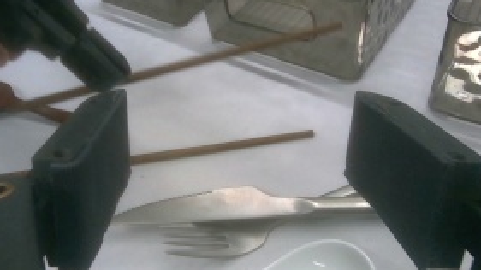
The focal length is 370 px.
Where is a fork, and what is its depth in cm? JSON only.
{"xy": [225, 238], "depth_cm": 21.5}
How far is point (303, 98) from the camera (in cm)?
28.9
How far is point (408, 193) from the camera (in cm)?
7.9
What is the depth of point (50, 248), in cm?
6.9
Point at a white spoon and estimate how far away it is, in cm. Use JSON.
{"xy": [327, 267], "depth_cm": 18.6}
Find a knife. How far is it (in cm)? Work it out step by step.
Pixel: (233, 204)
Edge pixels: (241, 186), (243, 219)
Size in pixels = √((243 - 241)² + (219 - 186)²) = 33 px
Actual size ≈ 1.9 cm
Depth = focal length × actual size / size in pixels = 370 × 1.9 / 33 = 21.3 cm
